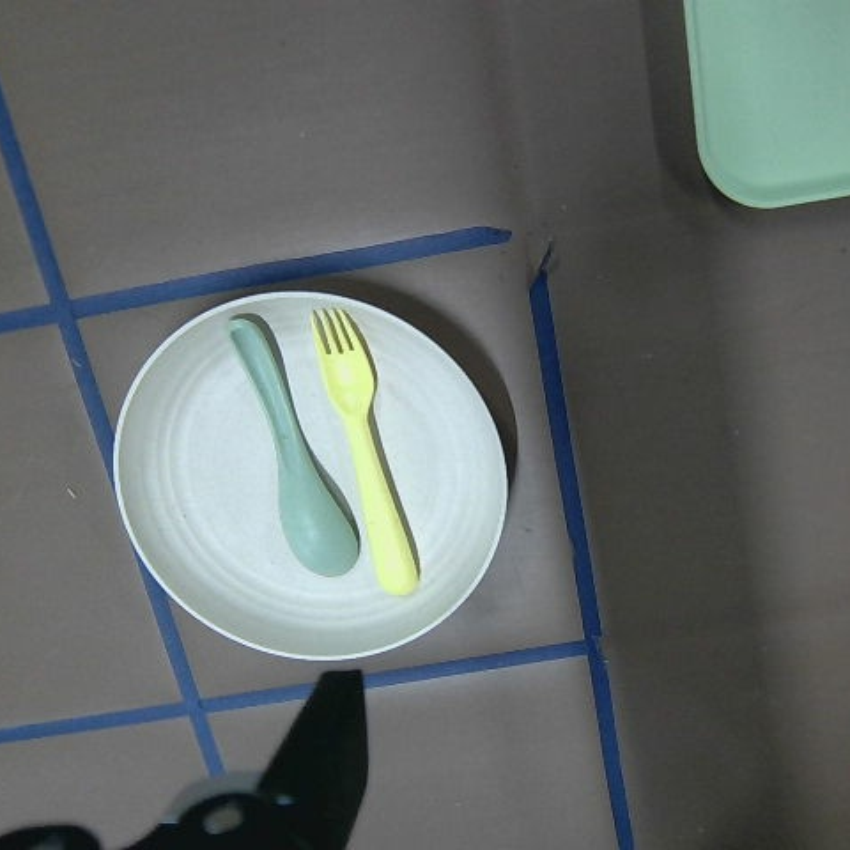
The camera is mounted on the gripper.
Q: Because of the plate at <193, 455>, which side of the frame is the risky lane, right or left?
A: left
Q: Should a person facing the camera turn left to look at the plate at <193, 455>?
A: no
